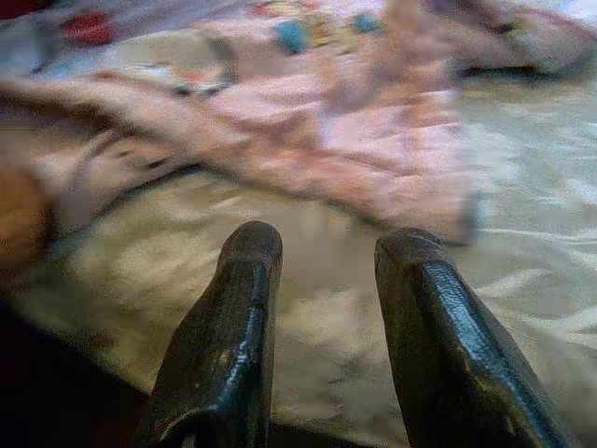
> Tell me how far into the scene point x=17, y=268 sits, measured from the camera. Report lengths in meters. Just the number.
0.299
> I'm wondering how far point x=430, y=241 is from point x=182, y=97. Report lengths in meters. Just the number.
0.297
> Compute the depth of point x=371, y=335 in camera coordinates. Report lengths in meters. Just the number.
0.262
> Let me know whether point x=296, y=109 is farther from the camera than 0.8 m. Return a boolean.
False
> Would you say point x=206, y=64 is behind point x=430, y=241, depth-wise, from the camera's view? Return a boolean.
True
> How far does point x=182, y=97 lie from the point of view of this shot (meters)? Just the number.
0.329
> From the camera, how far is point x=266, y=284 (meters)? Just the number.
0.070
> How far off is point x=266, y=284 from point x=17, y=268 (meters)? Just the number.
0.319
